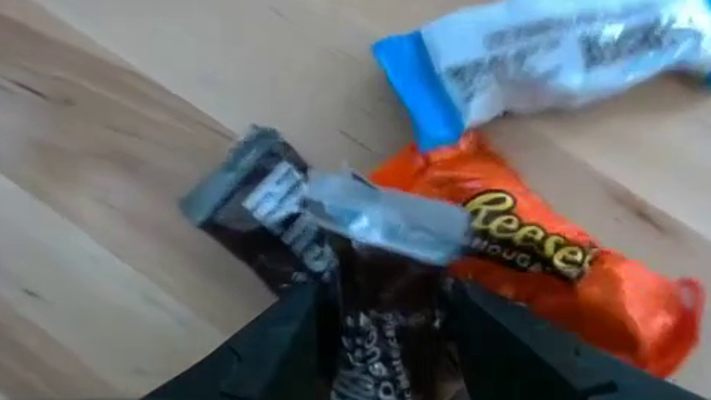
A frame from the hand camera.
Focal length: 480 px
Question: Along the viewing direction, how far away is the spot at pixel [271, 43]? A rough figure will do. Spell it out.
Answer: fourteen centimetres

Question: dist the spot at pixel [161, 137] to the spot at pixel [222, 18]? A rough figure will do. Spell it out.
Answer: four centimetres

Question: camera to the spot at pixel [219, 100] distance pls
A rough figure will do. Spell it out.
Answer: thirteen centimetres

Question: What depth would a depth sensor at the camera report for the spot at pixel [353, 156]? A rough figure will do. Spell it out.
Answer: thirteen centimetres

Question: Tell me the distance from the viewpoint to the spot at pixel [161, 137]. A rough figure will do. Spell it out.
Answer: thirteen centimetres

